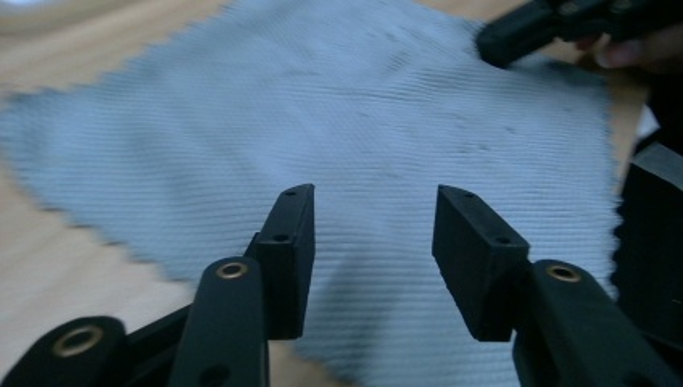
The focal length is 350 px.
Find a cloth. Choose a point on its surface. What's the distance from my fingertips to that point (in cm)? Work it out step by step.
Where the fingertips would meet: at (371, 217), depth ≈ 11.4 cm
Cloth: at (322, 121), depth ≈ 17.3 cm
Ahead = object depth - fingertip depth = 17.3 - 11.4 = 5.9 cm
Right of the fingertips ≈ -1.9 cm
Down from the fingertips ≈ -4.3 cm
Straight-line distance = √(ahead² + right² + down²) = √(5.9² + (-1.9)² + (-4.3)²) = 7.5 cm
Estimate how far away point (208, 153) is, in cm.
15.3
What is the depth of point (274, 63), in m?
0.192
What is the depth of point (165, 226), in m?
0.132
